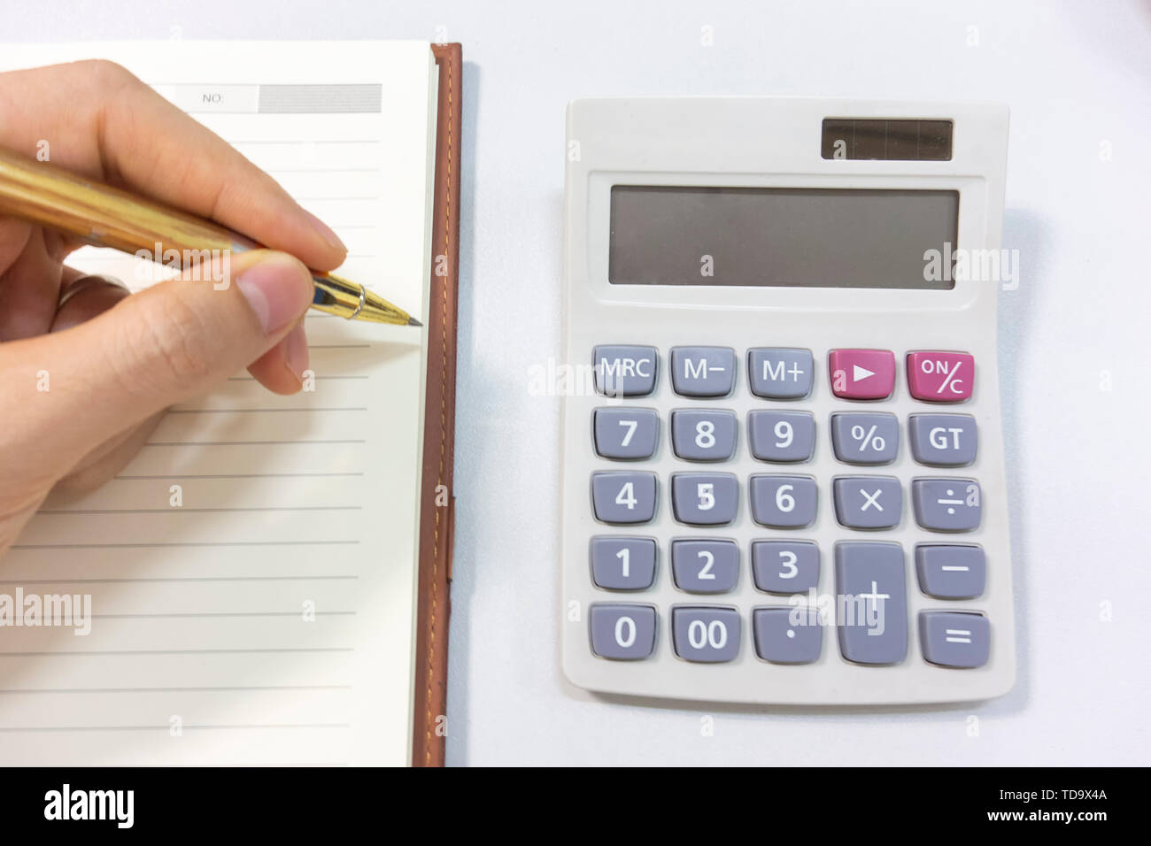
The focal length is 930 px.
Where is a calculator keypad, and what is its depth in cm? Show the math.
Position in the image: (786, 506)
Edge pixels: (593, 482), (977, 527)
Span in the image = √((977 - 593)² + (527 - 482)²) = 387 px
Physical span ≈ 8.8 cm
Depth = focal length · physical span / span in the image = 930 · 8.8 / 387 = 21.1 cm
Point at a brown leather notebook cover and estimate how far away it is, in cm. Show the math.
Position in the image: (441, 424)
Edge pixels: (429, 764), (452, 44)
Span in the image = √((452 - 429)² + (764 - 44)²) = 720 px
Physical span ≈ 17.2 cm
Depth = focal length · physical span / span in the image = 930 · 17.2 / 720 = 22.2 cm
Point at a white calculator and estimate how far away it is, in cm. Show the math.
Position in the image: (786, 401)
Edge pixels: (772, 102), (795, 700)
Span in the image = √((795 - 772)² + (700 - 102)²) = 598 px
Physical span ≈ 13.9 cm
Depth = focal length · physical span / span in the image = 930 · 13.9 / 598 = 21.6 cm
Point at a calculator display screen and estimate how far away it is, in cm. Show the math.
Position in the image: (781, 237)
Edge pixels: (611, 234), (954, 241)
Span in the image = √((954 - 611)² + (241 - 234)²) = 343 px
Physical span ≈ 8.1 cm
Depth = focal length · physical span / span in the image = 930 · 8.1 / 343 = 22.0 cm
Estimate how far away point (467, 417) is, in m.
0.231
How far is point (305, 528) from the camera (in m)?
0.216
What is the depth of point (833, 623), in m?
0.209
